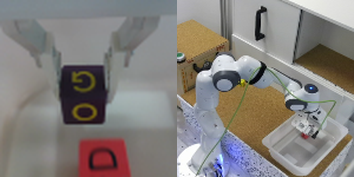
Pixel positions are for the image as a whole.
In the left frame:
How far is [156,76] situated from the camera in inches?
9.35

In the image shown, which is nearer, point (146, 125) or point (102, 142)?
point (102, 142)

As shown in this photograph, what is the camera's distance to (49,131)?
0.205 metres

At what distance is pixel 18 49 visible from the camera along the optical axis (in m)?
0.210

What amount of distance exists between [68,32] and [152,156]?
15.5cm

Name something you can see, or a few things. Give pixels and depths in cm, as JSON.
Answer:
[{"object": "small red block", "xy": [106, 158], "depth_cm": 15.5}, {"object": "white bin", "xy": [22, 127], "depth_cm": 20.9}]

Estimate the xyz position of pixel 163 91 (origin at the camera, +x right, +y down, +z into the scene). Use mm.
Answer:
(75, 3, 231)

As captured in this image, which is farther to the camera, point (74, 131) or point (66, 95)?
point (74, 131)

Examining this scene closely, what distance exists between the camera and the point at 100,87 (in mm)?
169

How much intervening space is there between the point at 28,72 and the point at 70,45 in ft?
0.194

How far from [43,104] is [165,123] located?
0.119 m

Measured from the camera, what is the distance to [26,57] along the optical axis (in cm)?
21.4

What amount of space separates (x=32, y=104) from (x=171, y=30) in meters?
0.170

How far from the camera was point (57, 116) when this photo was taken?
214 mm

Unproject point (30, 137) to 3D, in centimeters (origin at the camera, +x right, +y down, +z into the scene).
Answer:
(-5.5, 4.5, 20.2)

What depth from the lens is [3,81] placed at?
21.4 cm

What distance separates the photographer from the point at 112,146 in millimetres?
161

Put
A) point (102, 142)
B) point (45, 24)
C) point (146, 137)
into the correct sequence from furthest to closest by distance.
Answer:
point (45, 24) > point (146, 137) > point (102, 142)
